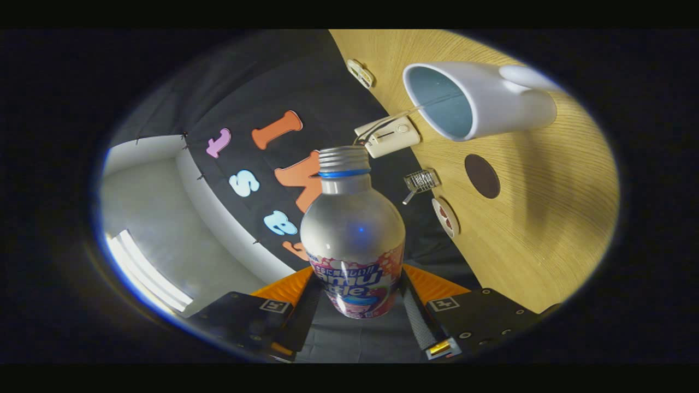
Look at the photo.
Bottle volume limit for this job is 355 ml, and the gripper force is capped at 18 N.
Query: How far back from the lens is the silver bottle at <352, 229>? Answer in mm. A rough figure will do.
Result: 86
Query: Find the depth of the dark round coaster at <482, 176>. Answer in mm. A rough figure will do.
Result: 226
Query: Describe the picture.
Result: A wide-angle view shows a two-fingered gripper at a silver bottle, with colourful letters on black cloth to the left and a white container on a wooden surface to the right.
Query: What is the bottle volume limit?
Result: 355 ml
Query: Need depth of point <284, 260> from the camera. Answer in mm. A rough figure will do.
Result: 1260
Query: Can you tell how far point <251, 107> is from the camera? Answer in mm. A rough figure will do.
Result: 625
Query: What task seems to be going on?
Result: A gripper seems to be holding or grasping a silver bottle above a tabletop.
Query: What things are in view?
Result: A silver bottle, a white mug-like container, colourful letters, a dark round disc, and some small items on a wooden and black surface.
